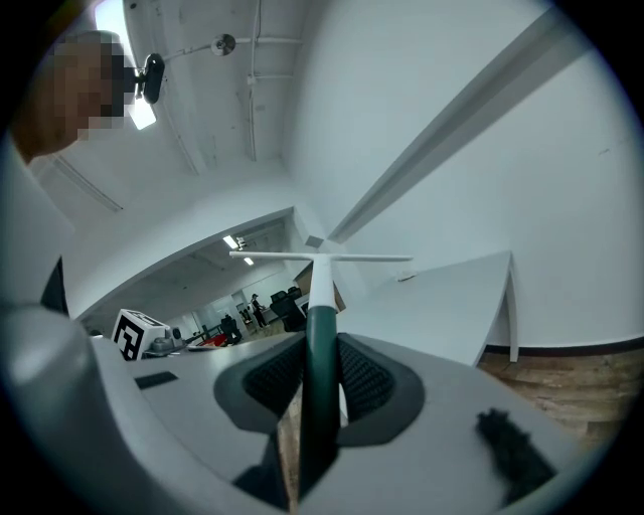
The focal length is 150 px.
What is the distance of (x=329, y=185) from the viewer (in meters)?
1.475

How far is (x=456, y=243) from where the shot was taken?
775mm

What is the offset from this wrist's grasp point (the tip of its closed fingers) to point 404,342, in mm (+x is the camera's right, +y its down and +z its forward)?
(290, 241, 359)

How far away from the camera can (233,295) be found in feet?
17.120

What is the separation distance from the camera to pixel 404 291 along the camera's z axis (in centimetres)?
92.8

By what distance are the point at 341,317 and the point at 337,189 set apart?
114.4cm

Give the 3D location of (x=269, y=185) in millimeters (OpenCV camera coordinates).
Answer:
(-826, -1119, 2098)

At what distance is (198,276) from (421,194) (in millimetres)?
6956

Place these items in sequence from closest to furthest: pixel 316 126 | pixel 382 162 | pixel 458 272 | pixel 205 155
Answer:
pixel 458 272
pixel 382 162
pixel 316 126
pixel 205 155

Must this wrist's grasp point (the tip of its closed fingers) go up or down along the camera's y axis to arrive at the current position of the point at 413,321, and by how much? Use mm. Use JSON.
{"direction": "down", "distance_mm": 204}

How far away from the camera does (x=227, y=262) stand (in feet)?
17.800

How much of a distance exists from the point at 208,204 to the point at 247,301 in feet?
13.836

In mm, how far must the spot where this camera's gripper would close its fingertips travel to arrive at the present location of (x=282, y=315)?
2724

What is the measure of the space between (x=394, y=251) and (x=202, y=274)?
6.564 metres

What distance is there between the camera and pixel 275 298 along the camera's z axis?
277.0 centimetres

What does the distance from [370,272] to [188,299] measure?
21.629ft

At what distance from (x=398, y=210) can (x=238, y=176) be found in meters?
2.269

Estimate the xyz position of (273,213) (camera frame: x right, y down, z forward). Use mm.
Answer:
(-718, -651, 2052)

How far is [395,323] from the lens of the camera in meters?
0.619

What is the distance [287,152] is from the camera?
200.3 centimetres

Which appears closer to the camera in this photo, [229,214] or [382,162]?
[382,162]

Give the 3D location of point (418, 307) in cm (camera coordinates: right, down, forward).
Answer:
(44.4, 22.5, 63.6)

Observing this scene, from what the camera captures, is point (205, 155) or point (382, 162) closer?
point (382, 162)

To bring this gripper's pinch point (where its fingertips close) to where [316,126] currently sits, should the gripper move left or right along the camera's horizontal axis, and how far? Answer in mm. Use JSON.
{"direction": "left", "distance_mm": 66}

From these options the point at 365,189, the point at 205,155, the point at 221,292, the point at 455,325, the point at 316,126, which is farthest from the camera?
the point at 221,292

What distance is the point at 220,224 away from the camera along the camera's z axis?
1777 millimetres

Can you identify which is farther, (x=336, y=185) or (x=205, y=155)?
(x=205, y=155)
